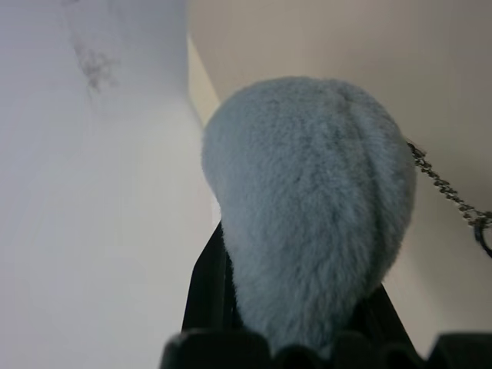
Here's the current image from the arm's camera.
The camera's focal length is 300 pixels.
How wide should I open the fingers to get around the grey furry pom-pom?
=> 43 mm.
